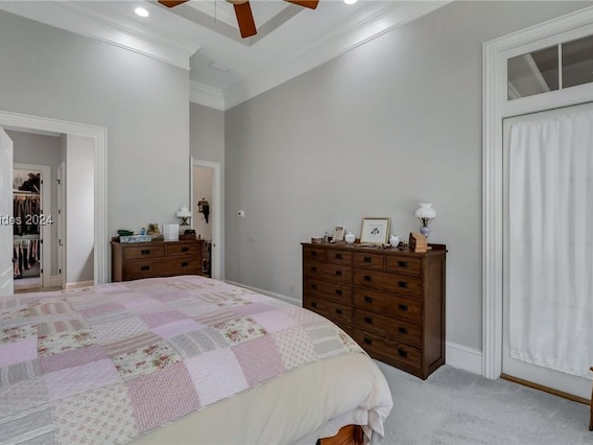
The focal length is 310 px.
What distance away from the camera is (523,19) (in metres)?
2.39

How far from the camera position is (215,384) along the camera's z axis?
107 cm

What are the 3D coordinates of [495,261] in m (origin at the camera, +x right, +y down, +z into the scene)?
(1.68, 0.33, 2.56)

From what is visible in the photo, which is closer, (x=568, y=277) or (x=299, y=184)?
(x=568, y=277)

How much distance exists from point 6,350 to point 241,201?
14.0ft

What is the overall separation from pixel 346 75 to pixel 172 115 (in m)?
2.34

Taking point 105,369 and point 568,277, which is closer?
point 105,369

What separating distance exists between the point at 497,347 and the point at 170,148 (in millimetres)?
4286

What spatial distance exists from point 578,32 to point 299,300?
383 centimetres

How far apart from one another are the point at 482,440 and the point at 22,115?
476 cm

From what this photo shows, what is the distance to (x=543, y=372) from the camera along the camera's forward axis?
235 cm

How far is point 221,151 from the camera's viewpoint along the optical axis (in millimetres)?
5701

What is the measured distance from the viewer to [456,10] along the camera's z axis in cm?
274

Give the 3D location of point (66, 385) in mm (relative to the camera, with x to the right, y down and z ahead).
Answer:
(-686, 487, 949)

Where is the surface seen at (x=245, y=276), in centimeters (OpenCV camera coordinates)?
(-85, 91, 530)

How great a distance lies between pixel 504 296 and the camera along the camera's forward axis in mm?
2554

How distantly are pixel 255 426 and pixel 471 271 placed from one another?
7.77ft

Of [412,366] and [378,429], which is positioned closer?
[378,429]

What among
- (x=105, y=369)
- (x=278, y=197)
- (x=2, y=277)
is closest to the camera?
(x=105, y=369)

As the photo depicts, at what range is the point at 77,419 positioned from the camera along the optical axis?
2.79 ft

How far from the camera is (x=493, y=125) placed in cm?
255

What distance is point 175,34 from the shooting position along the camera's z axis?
3.95 m

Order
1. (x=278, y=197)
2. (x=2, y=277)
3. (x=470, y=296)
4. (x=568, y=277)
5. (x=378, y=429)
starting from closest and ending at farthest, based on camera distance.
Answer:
(x=378, y=429)
(x=568, y=277)
(x=470, y=296)
(x=2, y=277)
(x=278, y=197)
